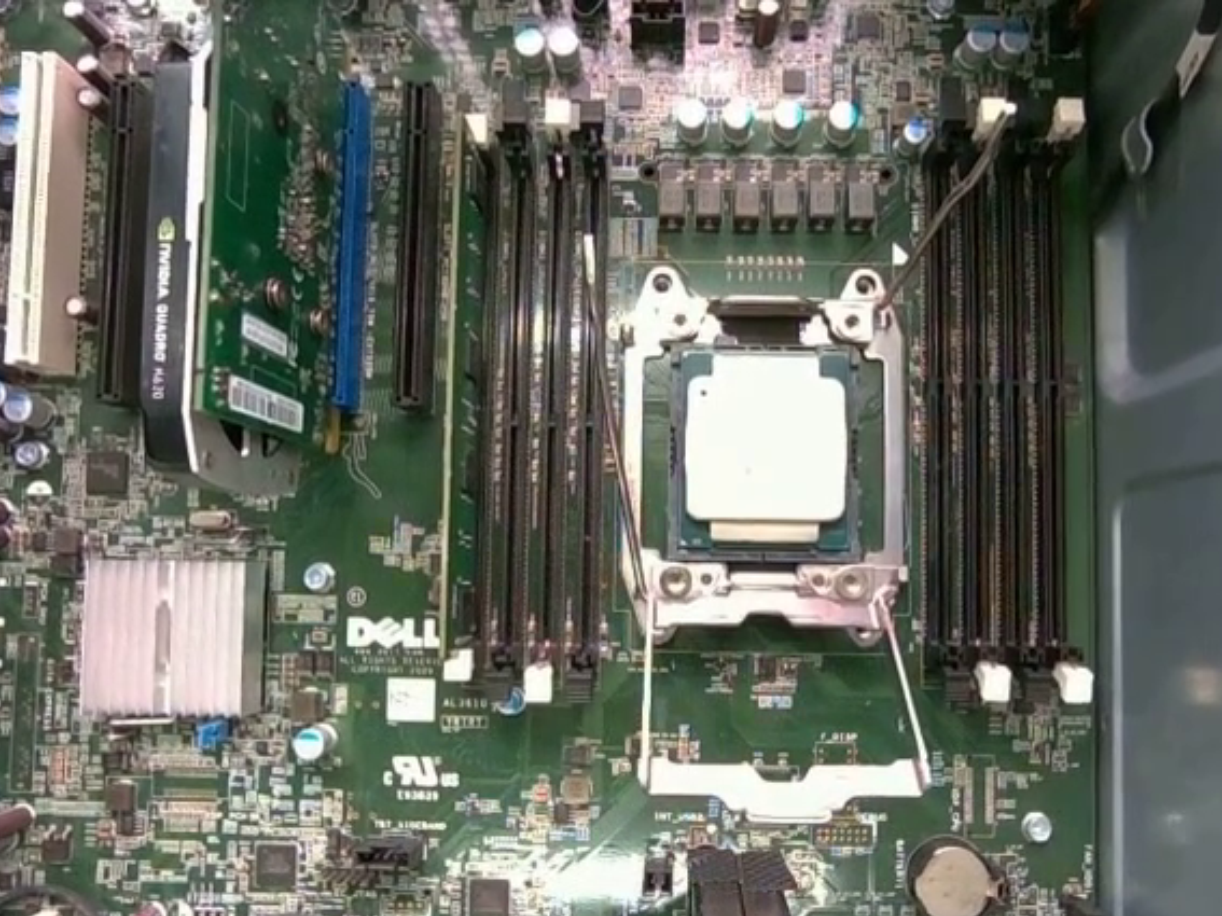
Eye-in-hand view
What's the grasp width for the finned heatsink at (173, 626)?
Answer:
1.8 inches.
